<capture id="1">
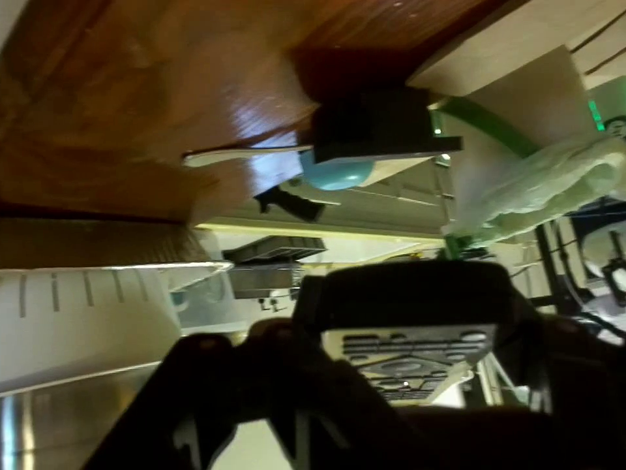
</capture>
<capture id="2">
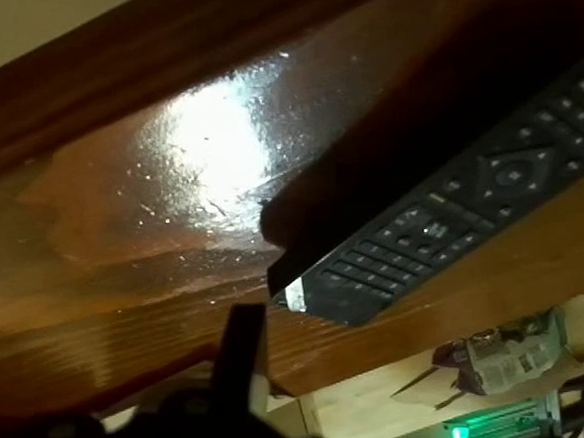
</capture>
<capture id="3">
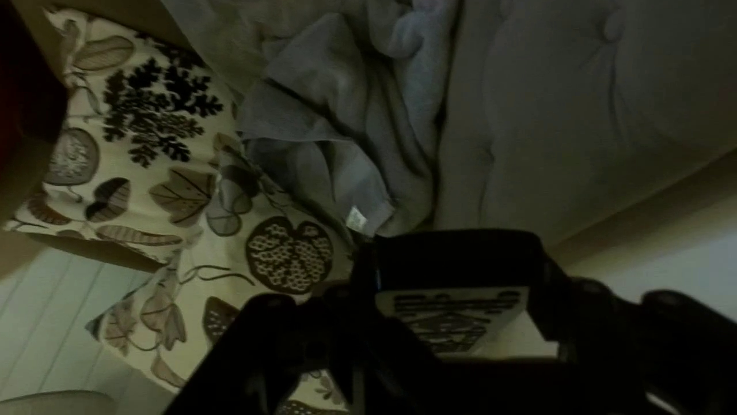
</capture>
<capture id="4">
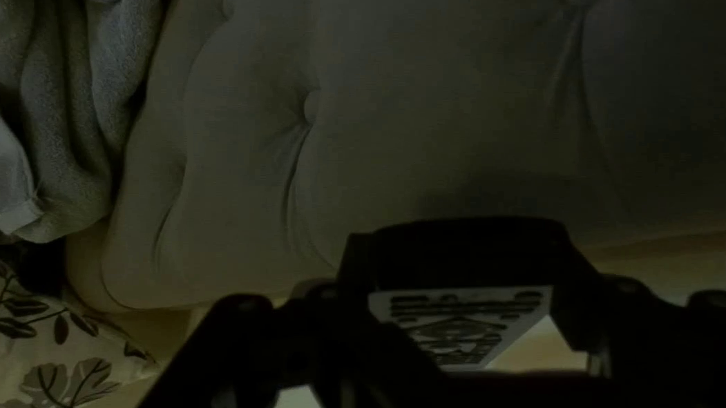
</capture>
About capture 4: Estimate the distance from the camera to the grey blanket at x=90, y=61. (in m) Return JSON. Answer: {"value_m": 0.453}
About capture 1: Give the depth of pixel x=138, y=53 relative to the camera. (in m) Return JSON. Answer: {"value_m": 0.252}
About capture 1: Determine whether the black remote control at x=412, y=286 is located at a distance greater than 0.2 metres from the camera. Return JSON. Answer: {"value": false}
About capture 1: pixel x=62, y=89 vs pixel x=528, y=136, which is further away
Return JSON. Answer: {"value": "pixel x=528, y=136"}
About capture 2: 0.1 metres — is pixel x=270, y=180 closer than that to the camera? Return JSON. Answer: {"value": false}
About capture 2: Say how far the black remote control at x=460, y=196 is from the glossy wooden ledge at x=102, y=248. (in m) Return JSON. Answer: {"value_m": 0.142}
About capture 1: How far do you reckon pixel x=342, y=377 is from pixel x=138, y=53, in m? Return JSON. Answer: {"value_m": 0.222}
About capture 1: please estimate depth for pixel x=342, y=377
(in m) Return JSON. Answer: {"value_m": 0.096}
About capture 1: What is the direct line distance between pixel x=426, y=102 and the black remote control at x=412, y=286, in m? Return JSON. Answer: {"value_m": 0.229}
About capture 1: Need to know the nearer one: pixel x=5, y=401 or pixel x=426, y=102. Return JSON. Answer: {"value": "pixel x=426, y=102"}
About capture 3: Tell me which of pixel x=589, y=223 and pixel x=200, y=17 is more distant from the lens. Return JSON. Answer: {"value": "pixel x=200, y=17"}
